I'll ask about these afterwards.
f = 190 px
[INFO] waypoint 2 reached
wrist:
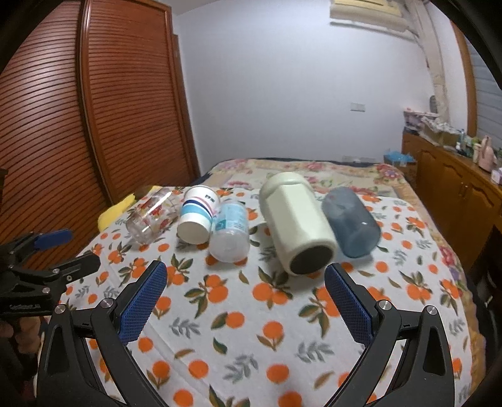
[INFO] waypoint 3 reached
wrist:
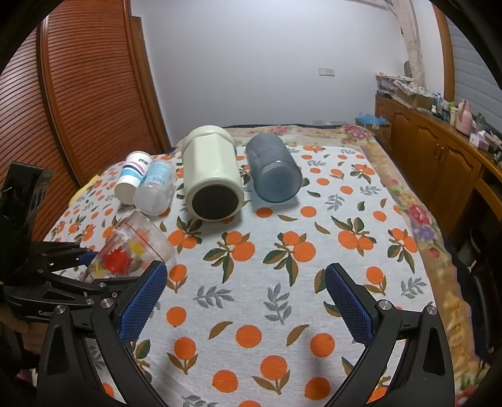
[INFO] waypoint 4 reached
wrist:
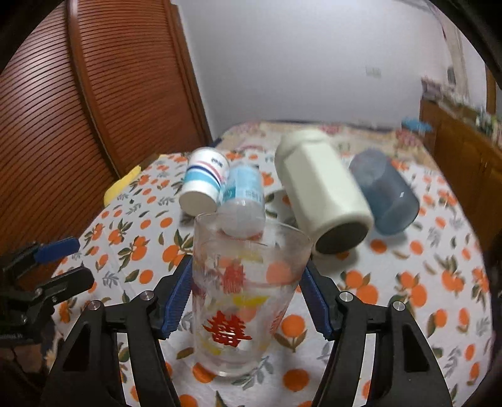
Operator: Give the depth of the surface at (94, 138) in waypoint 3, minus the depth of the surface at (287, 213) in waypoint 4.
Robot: 48.3 centimetres.
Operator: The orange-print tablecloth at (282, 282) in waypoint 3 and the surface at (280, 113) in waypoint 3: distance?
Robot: 212.1 centimetres.
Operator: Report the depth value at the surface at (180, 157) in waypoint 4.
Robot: 45.2 centimetres.
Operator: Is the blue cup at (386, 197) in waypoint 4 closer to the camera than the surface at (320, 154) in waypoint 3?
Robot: Yes.
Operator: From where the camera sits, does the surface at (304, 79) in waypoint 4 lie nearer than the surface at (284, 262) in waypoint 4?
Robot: No.
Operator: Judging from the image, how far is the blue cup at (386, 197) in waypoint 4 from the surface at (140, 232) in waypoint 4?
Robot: 32.9 centimetres.
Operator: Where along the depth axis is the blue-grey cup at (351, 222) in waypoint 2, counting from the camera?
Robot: 22.4 centimetres.
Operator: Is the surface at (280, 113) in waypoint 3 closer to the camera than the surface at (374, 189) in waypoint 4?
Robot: No.
